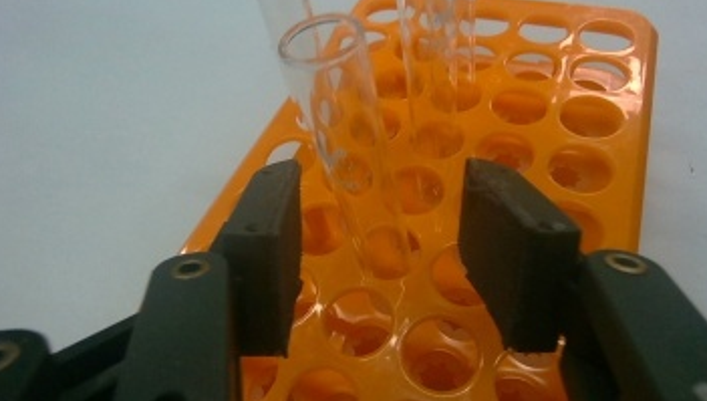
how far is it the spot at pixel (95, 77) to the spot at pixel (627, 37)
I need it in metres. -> It's about 0.298 metres.
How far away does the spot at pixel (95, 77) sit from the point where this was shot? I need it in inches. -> Close to 11.1 inches.
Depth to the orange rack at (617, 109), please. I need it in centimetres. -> Around 14.5 centimetres.
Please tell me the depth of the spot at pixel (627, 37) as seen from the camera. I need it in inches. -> The depth is 6.7 inches.
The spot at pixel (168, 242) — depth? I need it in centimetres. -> Maybe 19.9 centimetres.
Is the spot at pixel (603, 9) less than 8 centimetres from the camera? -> no
